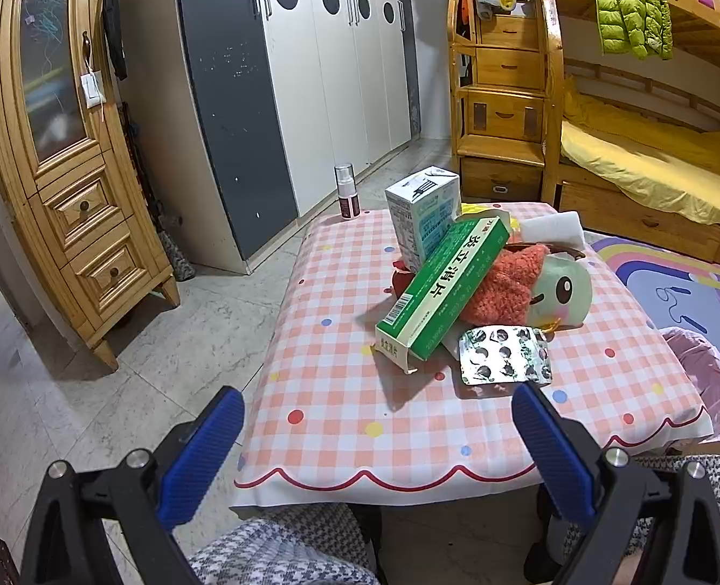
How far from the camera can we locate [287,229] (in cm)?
144.3

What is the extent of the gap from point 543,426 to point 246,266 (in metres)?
1.30

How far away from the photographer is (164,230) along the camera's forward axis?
124.6cm

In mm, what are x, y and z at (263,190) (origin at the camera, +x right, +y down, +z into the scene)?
(-387, -408, 1249)

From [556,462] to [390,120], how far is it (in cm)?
239.8

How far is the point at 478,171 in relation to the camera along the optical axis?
147.7 centimetres

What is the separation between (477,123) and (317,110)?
0.83 m

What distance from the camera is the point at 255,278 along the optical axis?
49.86 inches

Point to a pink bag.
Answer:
(702,382)

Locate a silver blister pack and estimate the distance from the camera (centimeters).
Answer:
[506,354], 27.1 centimeters

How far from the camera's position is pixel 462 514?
0.52m

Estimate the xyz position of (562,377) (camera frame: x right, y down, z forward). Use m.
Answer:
(0.190, 0.080, 0.264)

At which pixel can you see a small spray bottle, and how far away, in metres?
[346, 193], 0.553 metres

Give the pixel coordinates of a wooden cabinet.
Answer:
(67,150)

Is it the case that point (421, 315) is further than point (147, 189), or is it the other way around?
point (147, 189)

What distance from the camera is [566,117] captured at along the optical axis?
160.5 cm

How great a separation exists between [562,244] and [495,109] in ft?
5.01

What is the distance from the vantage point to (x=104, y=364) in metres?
0.97

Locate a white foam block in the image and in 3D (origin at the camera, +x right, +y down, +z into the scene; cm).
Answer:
[551, 228], at (20.0, -6.9, 30.3)

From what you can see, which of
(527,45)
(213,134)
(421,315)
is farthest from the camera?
(527,45)

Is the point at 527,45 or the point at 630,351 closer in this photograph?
the point at 630,351

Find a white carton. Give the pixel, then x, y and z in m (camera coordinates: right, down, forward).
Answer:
(422, 214), at (0.057, -0.073, 0.299)

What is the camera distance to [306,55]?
121.7 centimetres
